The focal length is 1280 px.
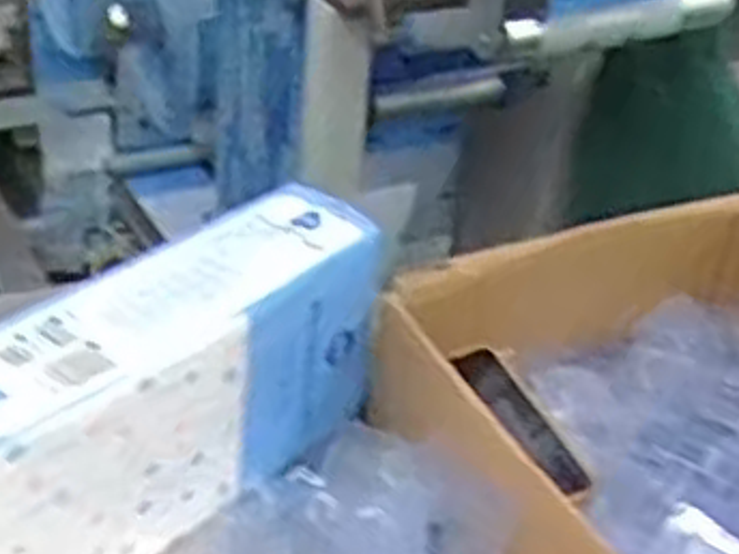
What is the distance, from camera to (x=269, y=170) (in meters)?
1.65

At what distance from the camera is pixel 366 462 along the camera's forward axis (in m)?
0.80

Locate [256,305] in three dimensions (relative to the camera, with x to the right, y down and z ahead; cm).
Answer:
(-6.7, 1.7, 75.9)

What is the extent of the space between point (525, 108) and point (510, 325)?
21.63 inches

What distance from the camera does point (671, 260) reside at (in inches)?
38.49

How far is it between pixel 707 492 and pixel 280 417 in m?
0.29

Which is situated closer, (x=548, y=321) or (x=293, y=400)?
(x=293, y=400)

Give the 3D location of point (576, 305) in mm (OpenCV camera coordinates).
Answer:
(159, 22, 979)

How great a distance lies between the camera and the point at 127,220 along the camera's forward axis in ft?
7.04

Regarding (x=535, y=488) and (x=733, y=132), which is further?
(x=733, y=132)

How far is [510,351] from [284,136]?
0.71 meters

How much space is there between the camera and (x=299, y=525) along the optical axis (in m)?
0.76

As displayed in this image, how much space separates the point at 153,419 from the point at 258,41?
37.62 inches

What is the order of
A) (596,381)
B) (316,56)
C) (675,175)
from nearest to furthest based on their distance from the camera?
(596,381) < (316,56) < (675,175)

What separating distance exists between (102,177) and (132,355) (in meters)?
1.59

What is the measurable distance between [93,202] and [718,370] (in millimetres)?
1466

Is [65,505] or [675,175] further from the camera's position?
[675,175]

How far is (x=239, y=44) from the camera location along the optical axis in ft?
5.44

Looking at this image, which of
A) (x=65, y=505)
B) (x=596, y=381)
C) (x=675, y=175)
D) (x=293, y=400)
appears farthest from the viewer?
(x=675, y=175)

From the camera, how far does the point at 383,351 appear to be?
87.1 centimetres

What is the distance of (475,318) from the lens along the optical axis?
36.84 inches

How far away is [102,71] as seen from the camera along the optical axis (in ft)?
7.73

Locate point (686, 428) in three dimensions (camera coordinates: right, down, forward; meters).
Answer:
(0.230, 0.110, 0.925)
